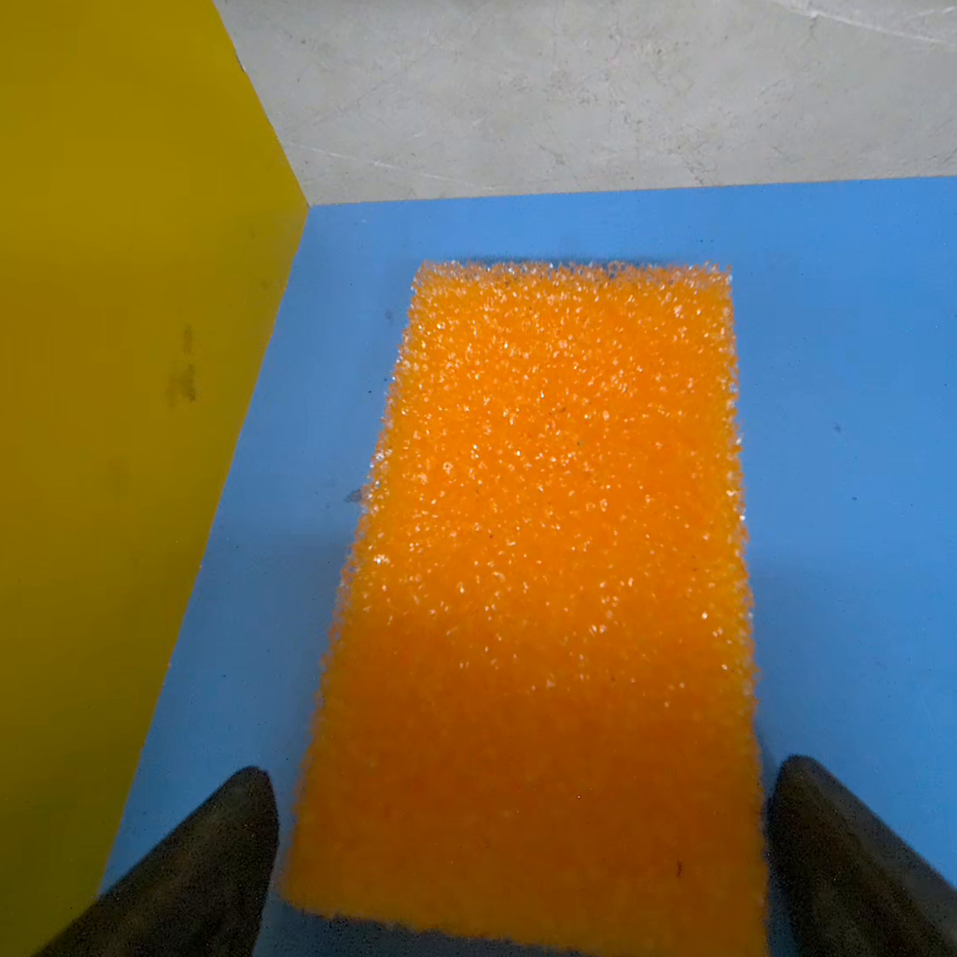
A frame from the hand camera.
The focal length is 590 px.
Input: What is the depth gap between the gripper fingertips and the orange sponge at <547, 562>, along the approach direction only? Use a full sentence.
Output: The approach-axis offset between the TCP and the orange sponge at <547, 562> is 0.02 m.
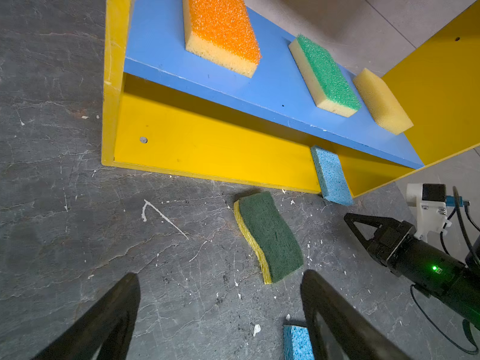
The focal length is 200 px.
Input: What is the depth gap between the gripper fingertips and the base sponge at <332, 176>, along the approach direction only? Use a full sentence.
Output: The approach-axis offset between the TCP and the base sponge at <332, 176> is 0.31 m.
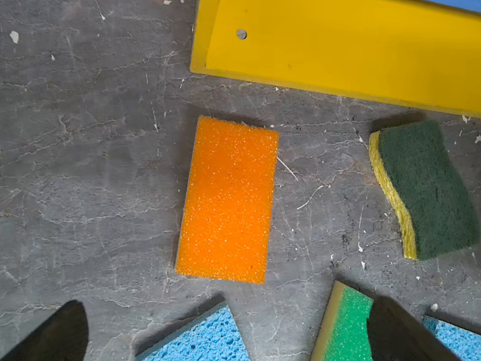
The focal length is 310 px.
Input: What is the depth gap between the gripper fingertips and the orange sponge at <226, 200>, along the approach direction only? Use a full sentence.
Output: The approach-axis offset between the TCP and the orange sponge at <226, 200> is 0.13 m.
